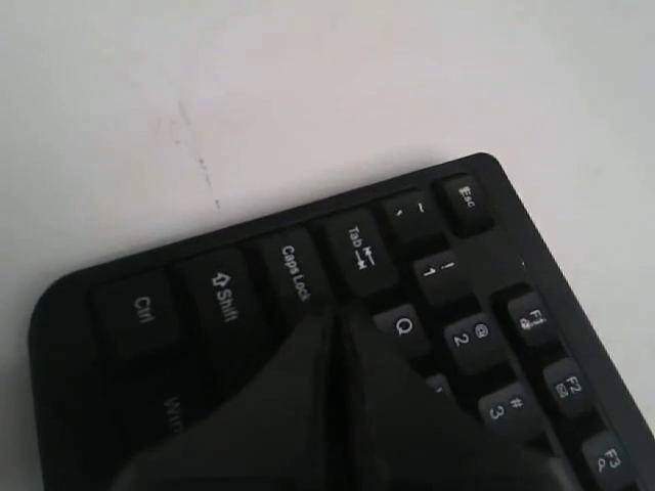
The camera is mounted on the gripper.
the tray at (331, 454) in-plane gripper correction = tray not found
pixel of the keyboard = (221, 298)
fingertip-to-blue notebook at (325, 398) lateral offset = no blue notebook in view
